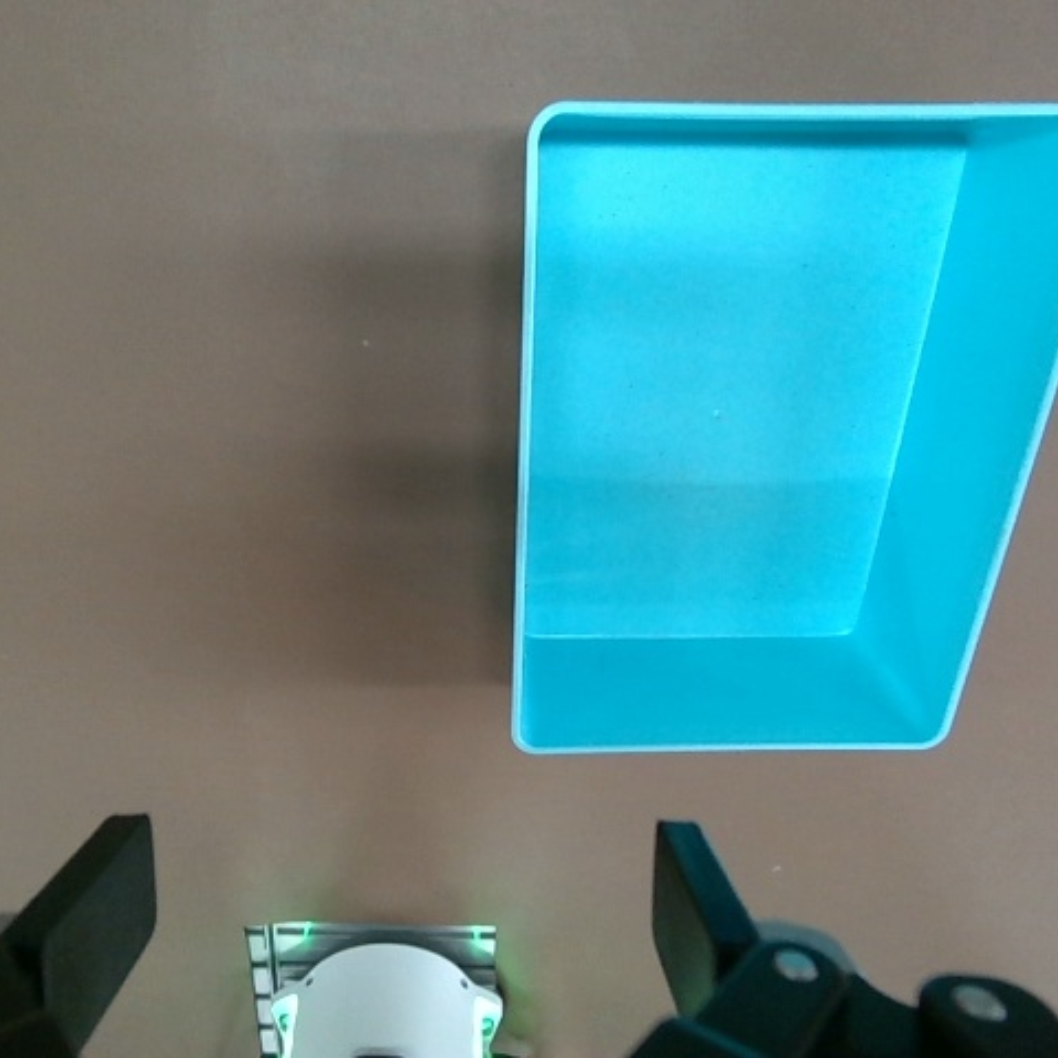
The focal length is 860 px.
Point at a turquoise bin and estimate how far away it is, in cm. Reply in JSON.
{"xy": [799, 314], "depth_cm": 46.3}
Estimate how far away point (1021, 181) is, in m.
0.391
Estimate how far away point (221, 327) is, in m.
0.463
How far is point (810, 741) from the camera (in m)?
0.468
